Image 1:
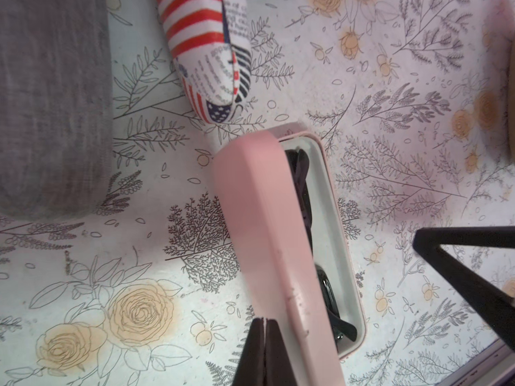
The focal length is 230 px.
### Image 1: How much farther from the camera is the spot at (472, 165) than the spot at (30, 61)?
13.3 cm

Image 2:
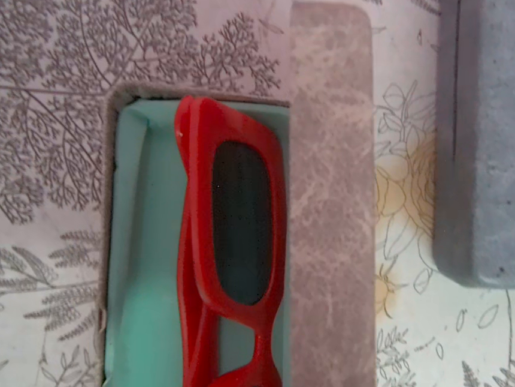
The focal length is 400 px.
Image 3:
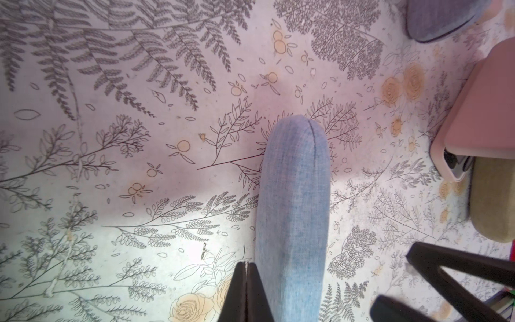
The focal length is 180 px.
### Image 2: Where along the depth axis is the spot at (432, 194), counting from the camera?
16.2 cm

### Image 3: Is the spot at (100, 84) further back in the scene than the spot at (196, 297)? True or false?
false

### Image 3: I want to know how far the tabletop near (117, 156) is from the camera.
11.7 cm

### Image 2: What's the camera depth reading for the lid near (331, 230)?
7.7 cm

